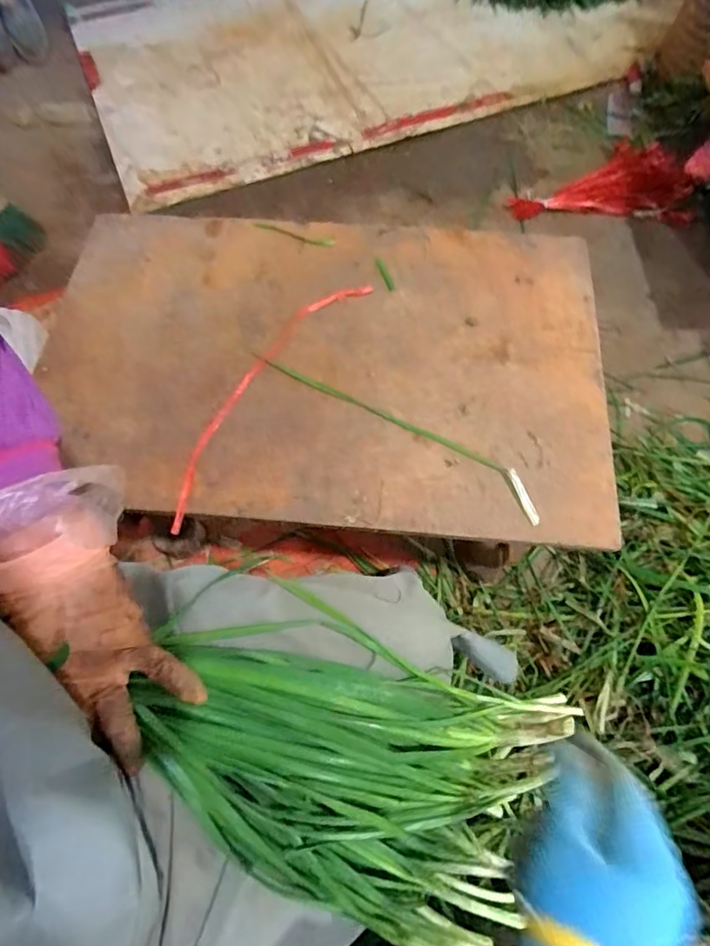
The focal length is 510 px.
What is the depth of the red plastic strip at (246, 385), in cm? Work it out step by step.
Edge pixels: (368, 284), (170, 530)
Real size ≈ 34.2 cm
Apparent size = sqrt((368 - 170)^2 + (530 - 284)^2) = 316 px
Depth = focal length * real size / apparent size = 510 * 34.2 / 316 = 55.2 cm
